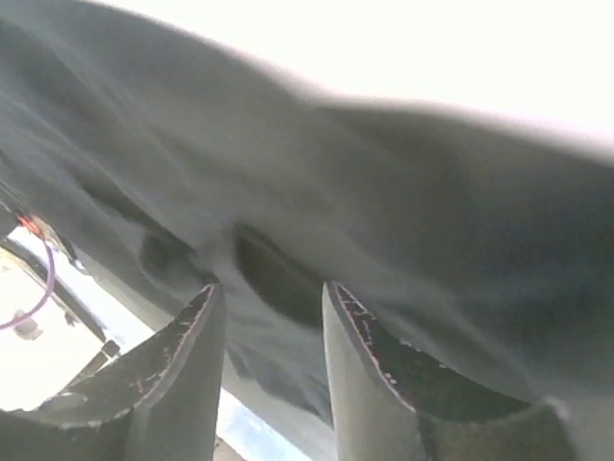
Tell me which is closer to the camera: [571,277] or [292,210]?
[571,277]

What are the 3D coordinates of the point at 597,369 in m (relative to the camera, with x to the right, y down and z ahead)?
(0.068, 0.033, 0.127)

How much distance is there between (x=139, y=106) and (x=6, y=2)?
80 millimetres

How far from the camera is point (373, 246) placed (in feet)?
0.486

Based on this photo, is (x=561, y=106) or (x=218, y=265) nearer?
(x=561, y=106)

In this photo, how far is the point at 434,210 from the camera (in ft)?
0.405

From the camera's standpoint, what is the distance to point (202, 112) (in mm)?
152

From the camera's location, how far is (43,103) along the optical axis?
213 mm

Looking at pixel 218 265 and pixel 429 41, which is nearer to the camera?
pixel 429 41

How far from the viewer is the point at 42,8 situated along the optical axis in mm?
176

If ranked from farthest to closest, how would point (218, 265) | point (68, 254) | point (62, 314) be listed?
1. point (62, 314)
2. point (68, 254)
3. point (218, 265)

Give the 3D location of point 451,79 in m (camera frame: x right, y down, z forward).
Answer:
(0.026, -0.027, 0.098)

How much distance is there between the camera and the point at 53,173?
1.060 ft

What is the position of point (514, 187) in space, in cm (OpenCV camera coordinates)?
(4.0, -0.8, 10.5)

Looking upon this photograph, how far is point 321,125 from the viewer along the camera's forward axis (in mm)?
128

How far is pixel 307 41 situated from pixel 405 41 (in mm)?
24

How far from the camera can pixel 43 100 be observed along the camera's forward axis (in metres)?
0.212

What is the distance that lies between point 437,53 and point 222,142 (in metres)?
0.079

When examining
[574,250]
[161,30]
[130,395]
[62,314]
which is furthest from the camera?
[62,314]

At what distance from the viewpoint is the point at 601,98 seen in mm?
83

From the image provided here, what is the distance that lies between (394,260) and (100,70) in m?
0.111
